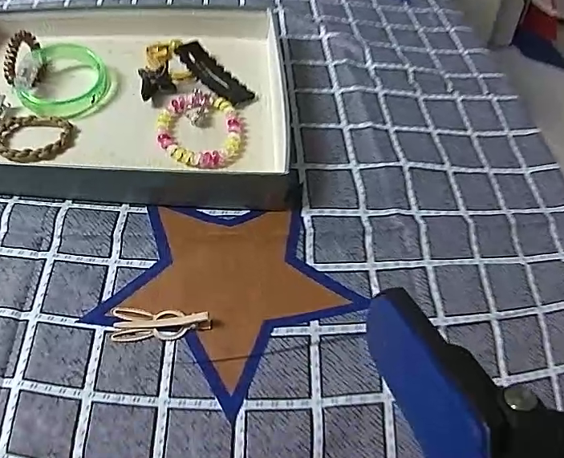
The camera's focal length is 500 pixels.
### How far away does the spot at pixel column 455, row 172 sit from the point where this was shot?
Approximately 364 millimetres

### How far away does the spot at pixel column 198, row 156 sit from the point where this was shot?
Approximately 338 millimetres

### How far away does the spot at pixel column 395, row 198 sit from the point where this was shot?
Approximately 339 millimetres

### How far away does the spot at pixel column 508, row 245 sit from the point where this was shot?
Approximately 325 millimetres

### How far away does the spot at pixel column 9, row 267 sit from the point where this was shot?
Approximately 269 millimetres

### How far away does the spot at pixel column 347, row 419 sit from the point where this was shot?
Approximately 245 millimetres

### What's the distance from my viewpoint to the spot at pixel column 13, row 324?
Approximately 247 millimetres

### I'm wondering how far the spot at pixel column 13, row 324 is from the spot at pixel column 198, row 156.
Approximately 169 millimetres

